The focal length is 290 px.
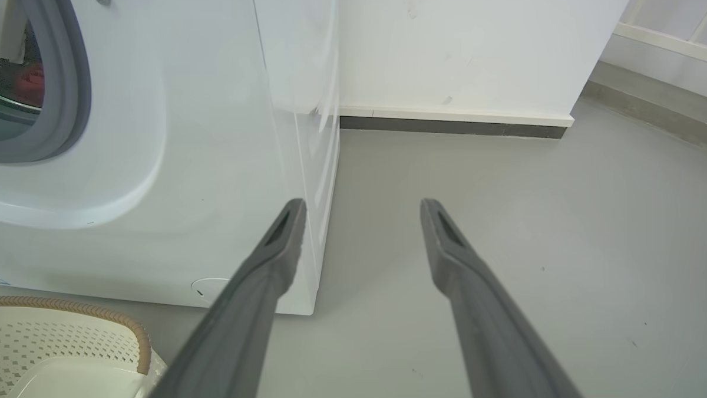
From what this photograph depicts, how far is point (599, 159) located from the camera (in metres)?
0.796

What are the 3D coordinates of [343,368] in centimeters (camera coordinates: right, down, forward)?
(-1.5, 25.6, 44.1)

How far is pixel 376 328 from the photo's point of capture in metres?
0.483

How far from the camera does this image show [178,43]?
172 mm

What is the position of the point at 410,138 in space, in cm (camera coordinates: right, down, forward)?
(16.9, -18.1, 86.2)

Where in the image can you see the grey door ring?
[72, 99]

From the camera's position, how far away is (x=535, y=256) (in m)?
0.581

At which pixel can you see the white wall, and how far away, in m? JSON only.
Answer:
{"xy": [454, 41], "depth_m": 0.689}

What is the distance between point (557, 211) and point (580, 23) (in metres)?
0.442

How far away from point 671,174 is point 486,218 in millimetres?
625

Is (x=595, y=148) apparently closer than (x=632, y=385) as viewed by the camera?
No

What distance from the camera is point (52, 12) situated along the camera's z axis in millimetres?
177

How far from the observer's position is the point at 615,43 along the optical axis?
107.9cm

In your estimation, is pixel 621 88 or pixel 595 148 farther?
pixel 621 88

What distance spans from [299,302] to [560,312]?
0.450m

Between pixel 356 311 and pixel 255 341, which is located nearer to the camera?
pixel 255 341

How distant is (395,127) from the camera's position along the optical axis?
882mm

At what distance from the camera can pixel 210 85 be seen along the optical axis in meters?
0.191

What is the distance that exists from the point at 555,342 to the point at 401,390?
267mm
